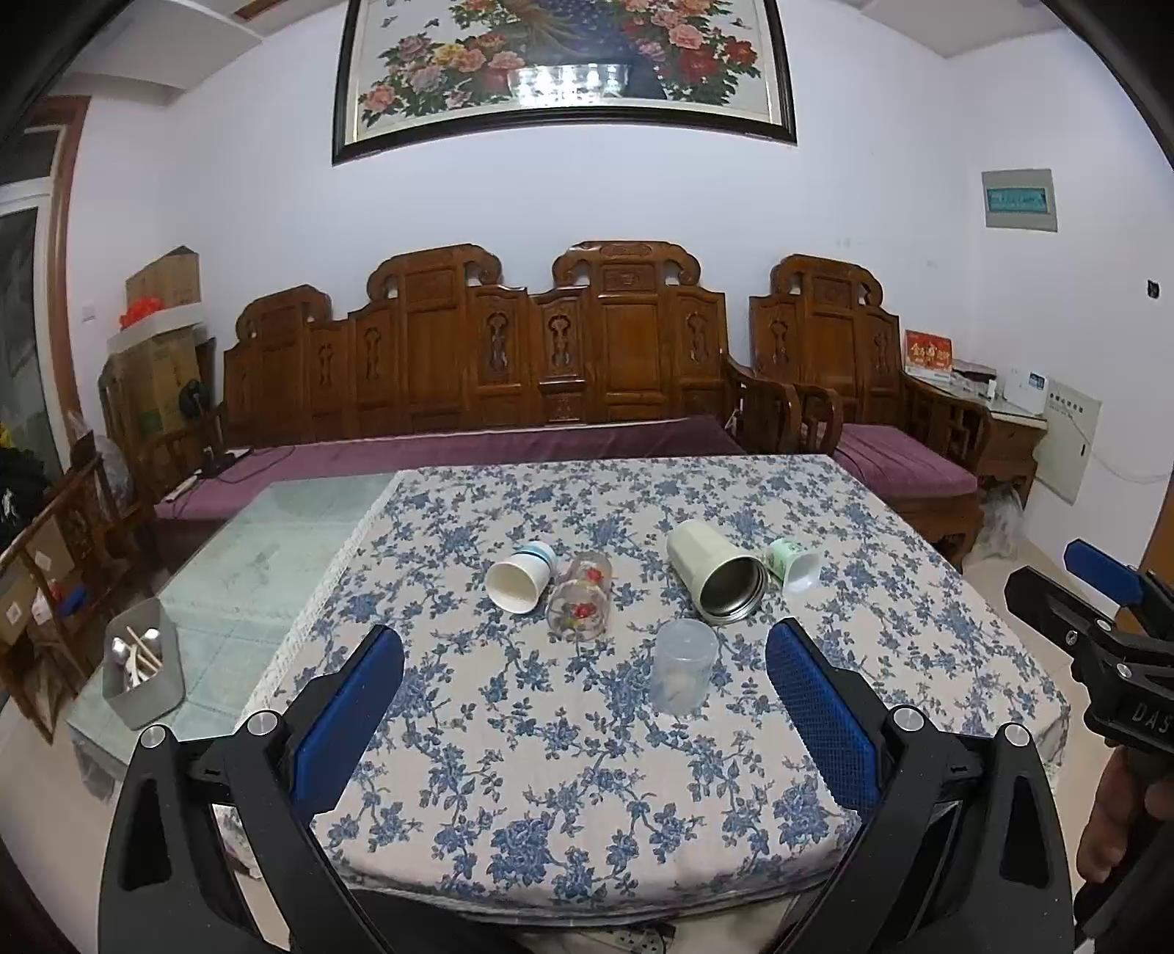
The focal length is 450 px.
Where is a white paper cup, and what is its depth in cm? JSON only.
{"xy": [515, 584], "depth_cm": 53.1}
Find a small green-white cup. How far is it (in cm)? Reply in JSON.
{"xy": [797, 564], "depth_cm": 53.5}
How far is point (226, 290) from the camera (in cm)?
139.9
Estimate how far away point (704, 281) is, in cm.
148.8
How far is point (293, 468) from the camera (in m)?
1.309
